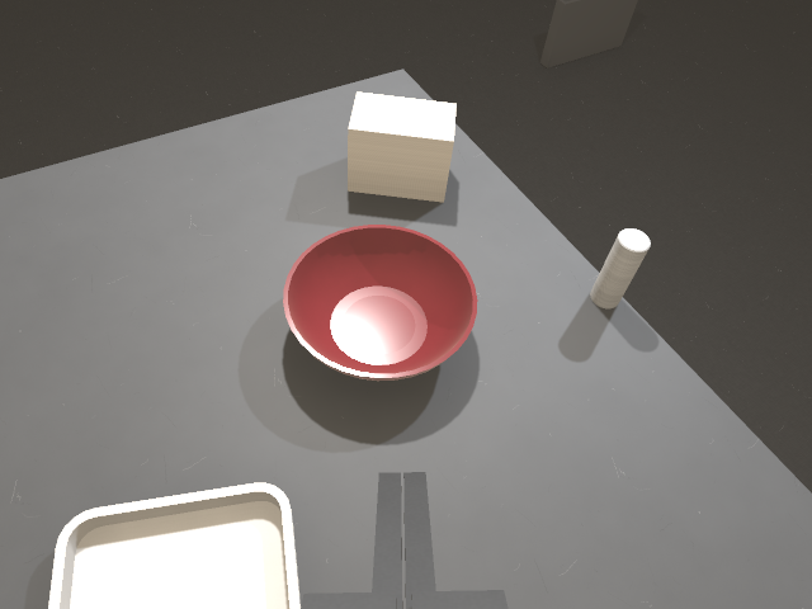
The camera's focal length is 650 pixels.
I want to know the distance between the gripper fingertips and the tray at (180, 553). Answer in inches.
9.6 in
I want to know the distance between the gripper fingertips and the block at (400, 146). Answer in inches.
14.7 in
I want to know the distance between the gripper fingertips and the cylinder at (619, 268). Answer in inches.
13.0 in
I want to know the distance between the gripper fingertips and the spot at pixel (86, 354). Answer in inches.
13.3 in
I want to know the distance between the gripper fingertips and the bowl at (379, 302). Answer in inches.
12.1 in
